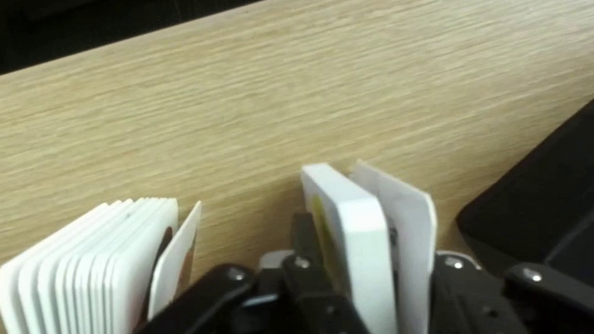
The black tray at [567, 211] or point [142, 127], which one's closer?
The black tray at [567, 211] is the nearer one.

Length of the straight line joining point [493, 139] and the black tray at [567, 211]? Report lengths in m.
Estimated: 0.068 m.

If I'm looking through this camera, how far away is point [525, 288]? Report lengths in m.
It's 0.119 m away.

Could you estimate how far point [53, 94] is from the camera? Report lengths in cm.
Estimated at 20.8 cm.

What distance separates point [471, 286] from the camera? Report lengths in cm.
That's 11.4 cm.

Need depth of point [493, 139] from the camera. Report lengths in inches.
Somewhere near 9.1 in.

